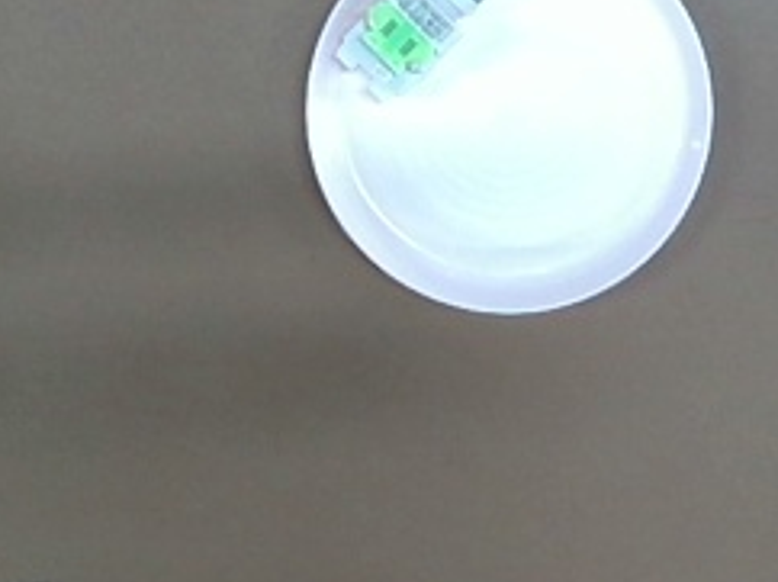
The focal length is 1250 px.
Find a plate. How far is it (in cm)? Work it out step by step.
Pixel: (535, 172)
Opposite edges: (307, 112), (712, 112)
Size in the image = 712 - 307 = 405 px
True size ≈ 18.5 cm
Depth = focal length * true size / size in the image = 1250 * 18.5 / 405 = 57.1 cm
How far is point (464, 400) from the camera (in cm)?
59.8
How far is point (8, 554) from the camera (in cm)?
61.0
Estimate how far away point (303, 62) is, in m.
0.58
